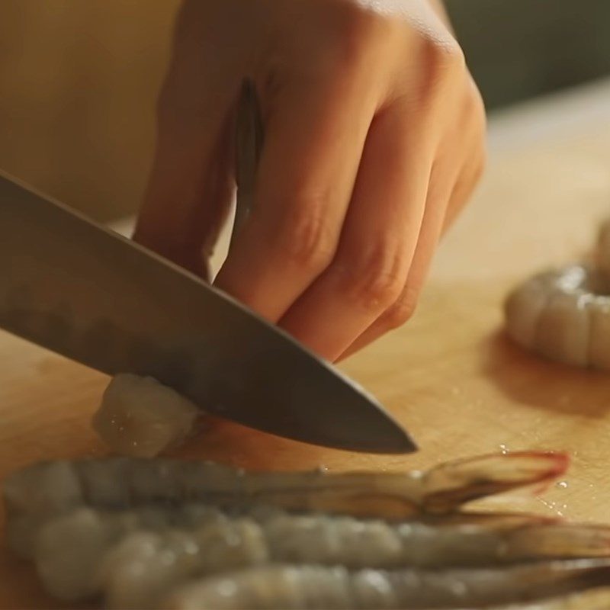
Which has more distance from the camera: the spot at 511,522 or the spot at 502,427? the spot at 502,427
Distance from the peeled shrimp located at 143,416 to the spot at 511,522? approximately 9.0 centimeters
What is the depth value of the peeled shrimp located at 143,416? approximately 38.6 centimeters
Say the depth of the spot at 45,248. approximately 37.3 centimeters
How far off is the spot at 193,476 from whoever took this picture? approximately 36.6 centimeters
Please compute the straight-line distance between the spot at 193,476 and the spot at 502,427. approximately 9.4 centimeters
